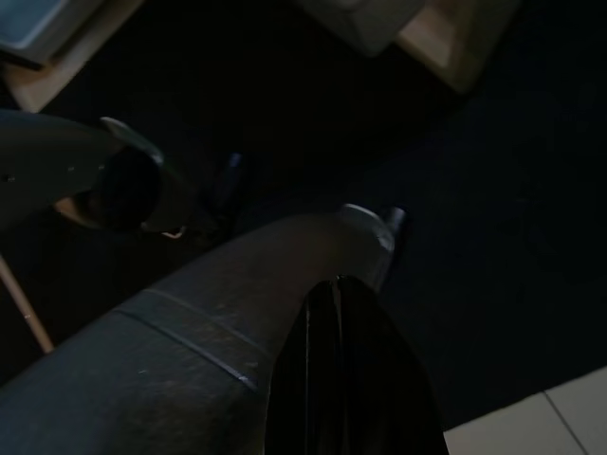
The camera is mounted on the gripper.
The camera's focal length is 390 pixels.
nearer to lens (the spot at (97, 51) / the spot at (246, 396)): The spot at (246, 396).
the spot at (232, 351) ↔ the spot at (13, 44) distance: 34.7 in.
further back: the spot at (225, 357) or the spot at (13, 44): The spot at (13, 44).
the spot at (413, 194) depth value: 24.0 in.
distance from camera to the spot at (52, 21): 27.8 in.
the spot at (232, 351) z-depth: 3.9 in.
point-to-point distance the spot at (225, 357)–the spot at (97, 51): 32.7 in.
